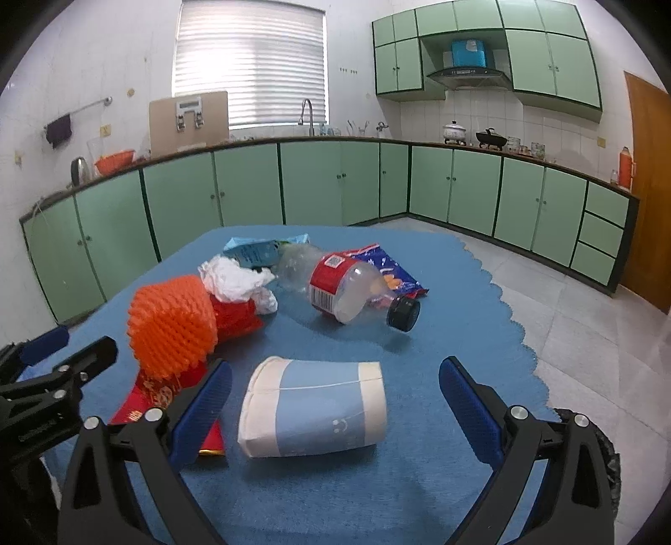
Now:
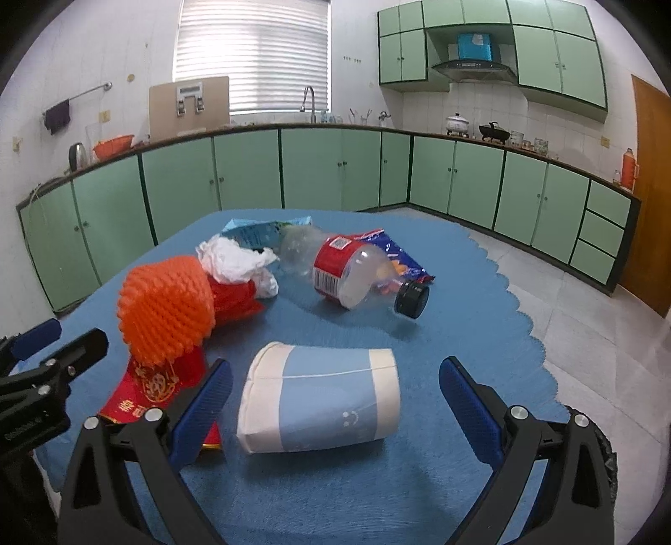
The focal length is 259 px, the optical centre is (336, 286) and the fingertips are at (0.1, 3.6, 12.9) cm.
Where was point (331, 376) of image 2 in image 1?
[323, 387]
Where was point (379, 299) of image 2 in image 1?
[373, 314]
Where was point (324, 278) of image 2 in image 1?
[320, 296]
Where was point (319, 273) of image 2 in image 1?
[315, 290]
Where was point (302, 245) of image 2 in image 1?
[299, 264]
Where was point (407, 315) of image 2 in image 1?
[399, 328]
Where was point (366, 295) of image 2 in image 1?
[361, 310]
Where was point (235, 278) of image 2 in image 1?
[236, 298]
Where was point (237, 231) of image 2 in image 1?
[238, 249]
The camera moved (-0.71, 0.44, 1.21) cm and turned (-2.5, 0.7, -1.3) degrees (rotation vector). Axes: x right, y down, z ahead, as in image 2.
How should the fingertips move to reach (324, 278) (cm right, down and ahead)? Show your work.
Match in image 1: (320, 296)
Lens distortion: small
With the camera's turn undone = (320, 296) rotated by (2.5, -0.7, 1.3) degrees = (317, 284)
Disparity in x = 317 − 324 = -7 px, too small to triangulate
Depth by eye ≈ 21.4 cm
Right of the camera = (x − centre x) × depth ÷ focal length = (324 − 336) × 21.4 ÷ 259 = -1.0 cm
Down from the camera = (y − centre y) × depth ÷ focal length = (278 − 286) × 21.4 ÷ 259 = -0.7 cm
Offset = (right, down, depth) − fingertips = (-1.0, -0.7, 21.4) − (0.1, 3.6, 12.9) = (-1.1, -4.3, 8.5) cm
Would closing now pinch that exact spot? no
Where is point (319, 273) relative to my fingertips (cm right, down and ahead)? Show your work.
Match in image 1: (315, 290)
Lens distortion: small
With the camera's turn undone = (315, 290) rotated by (2.5, -0.7, 1.3) degrees = (312, 278)
Disparity in x = 312 − 319 = -7 px, too small to triangulate
Depth by eye ≈ 21.6 cm
Right of the camera = (x − centre x) × depth ÷ focal length = (319 − 336) × 21.6 ÷ 259 = -1.4 cm
Down from the camera = (y − centre y) × depth ÷ focal length = (273 − 286) × 21.6 ÷ 259 = -1.1 cm
Offset = (right, down, depth) − fingertips = (-1.4, -1.1, 21.6) − (0.1, 3.6, 12.9) = (-1.5, -4.7, 8.7) cm
Would closing now pinch that exact spot? no
